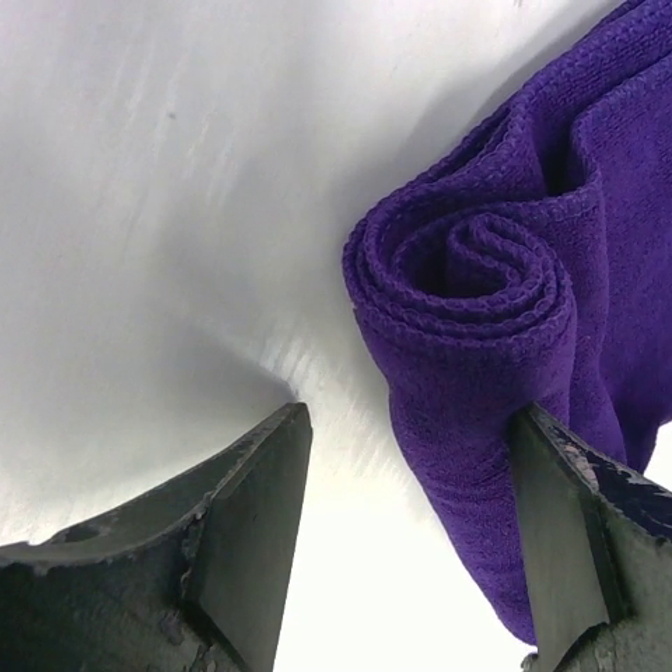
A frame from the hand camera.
Report the distance the purple towel near <594, 238> lies ahead of the fingertips along the gripper's heading. Spell it out.
Answer:
thirty-five millimetres
how much to nudge the hand left or right for the purple towel near <594, 238>
Spell it out.
Answer:
right: forty-eight millimetres
